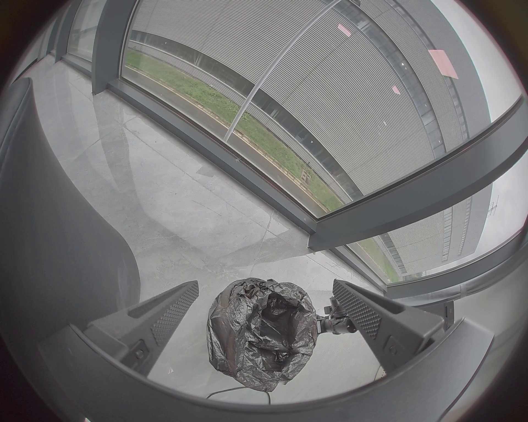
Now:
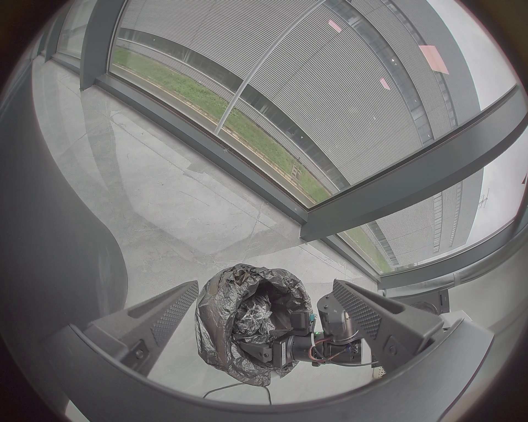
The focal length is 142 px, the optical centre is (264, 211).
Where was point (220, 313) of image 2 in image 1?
[231, 325]
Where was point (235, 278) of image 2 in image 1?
[245, 291]
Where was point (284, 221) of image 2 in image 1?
[293, 231]
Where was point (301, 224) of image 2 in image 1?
[310, 234]
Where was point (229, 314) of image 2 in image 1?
[240, 326]
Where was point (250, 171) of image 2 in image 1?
[261, 181]
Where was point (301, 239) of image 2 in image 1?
[309, 249]
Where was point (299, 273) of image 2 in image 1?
[306, 282]
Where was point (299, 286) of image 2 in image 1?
[305, 299]
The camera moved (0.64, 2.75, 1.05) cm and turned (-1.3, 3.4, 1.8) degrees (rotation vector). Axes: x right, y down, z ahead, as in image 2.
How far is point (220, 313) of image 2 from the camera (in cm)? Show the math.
Match in image 1: (231, 325)
Lens distortion: too large to triangulate
Depth by eye ≈ 17.5 cm
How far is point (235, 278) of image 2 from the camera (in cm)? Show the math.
Match in image 1: (245, 291)
Lens distortion: too large to triangulate
Depth by eye ≈ 21.9 cm
